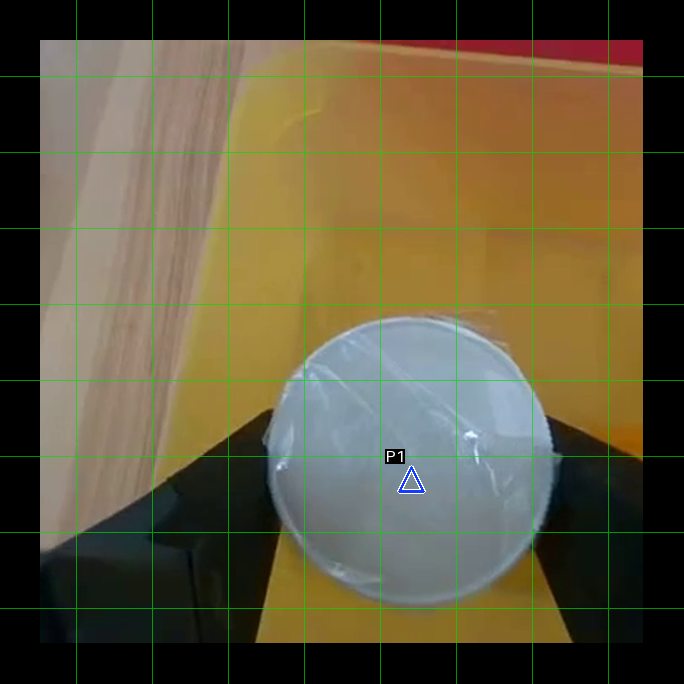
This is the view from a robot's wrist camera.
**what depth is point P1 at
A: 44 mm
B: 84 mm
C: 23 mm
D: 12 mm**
B: 84 mm

